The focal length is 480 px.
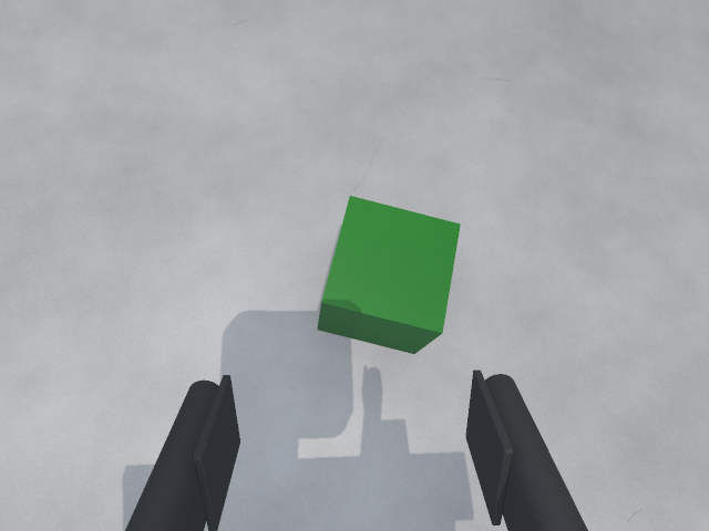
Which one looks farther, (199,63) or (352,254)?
(199,63)

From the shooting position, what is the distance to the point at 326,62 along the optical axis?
0.791 ft

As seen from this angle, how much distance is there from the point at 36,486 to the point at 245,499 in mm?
72

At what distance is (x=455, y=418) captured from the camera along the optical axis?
0.614 ft

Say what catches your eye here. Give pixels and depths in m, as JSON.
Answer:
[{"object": "cube", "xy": [389, 277], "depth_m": 0.161}]

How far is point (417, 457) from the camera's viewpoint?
0.593ft

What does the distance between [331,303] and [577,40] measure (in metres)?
0.221

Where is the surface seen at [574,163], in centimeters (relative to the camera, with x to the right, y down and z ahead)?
(10.9, -5.1, 23.6)

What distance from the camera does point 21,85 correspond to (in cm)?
21.8

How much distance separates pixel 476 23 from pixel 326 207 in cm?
14.2

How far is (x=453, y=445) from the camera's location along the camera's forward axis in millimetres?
184

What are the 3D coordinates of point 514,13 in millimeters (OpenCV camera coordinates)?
(90, -142, 267)

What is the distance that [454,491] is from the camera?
0.178 m

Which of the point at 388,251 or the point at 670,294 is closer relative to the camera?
the point at 388,251

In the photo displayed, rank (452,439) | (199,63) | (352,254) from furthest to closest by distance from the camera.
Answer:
(199,63) > (452,439) > (352,254)

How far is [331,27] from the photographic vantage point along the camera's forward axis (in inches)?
9.83

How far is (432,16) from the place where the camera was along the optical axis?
260 mm

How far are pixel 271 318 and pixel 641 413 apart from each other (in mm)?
157
